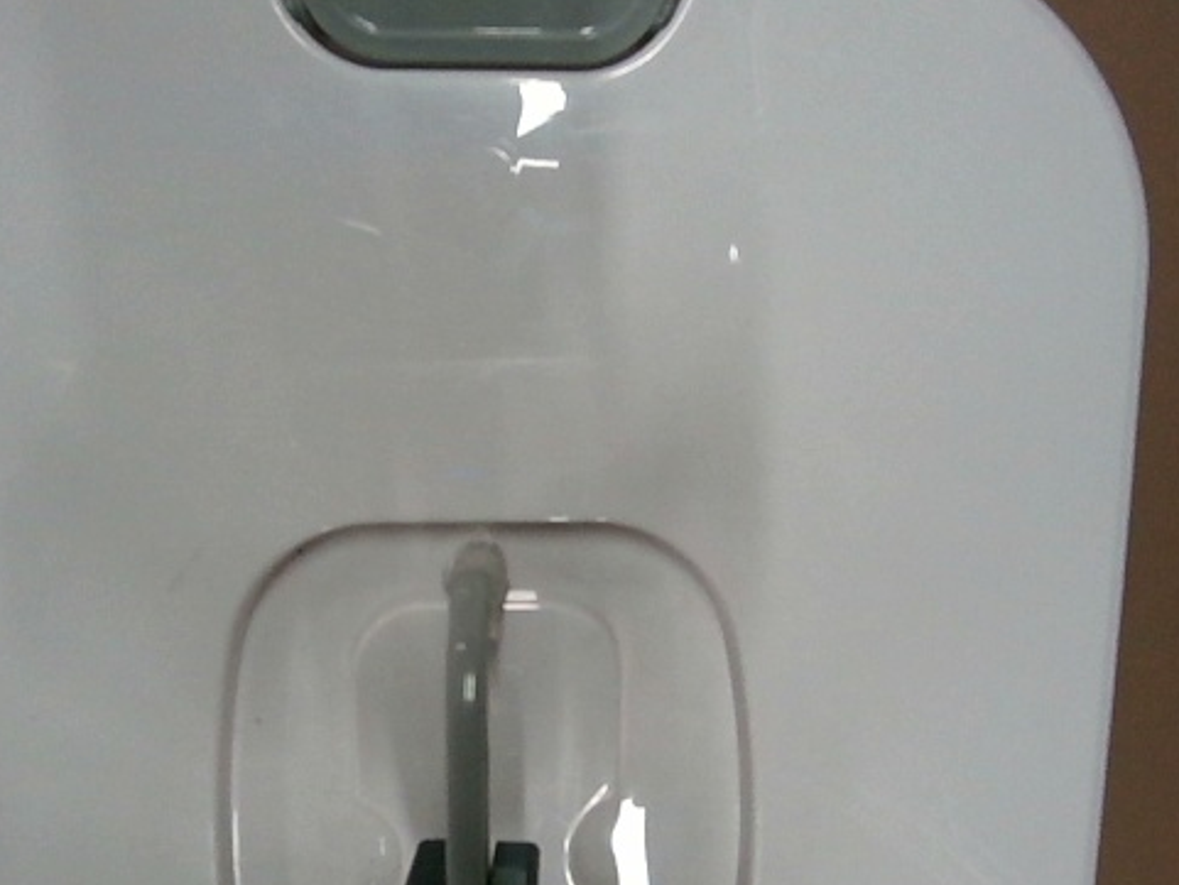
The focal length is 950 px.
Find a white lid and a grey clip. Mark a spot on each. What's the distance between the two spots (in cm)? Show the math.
White lid: at (113, 464), depth ~ 16.5 cm
Grey clip: at (474, 11), depth ~ 15.1 cm
Gap across the image ~ 9.6 cm
Depth gap = 16.5 - 15.1 = 1.4 cm
Straight-line distance = sqrt(gap across the image**2 + depth gap**2) = sqrt(9.6**2 + 1.4**2) = 9.7 cm
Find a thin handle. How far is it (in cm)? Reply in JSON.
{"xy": [471, 685], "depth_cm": 15.7}
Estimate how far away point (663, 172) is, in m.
0.154
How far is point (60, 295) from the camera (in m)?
0.160
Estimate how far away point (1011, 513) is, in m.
0.163
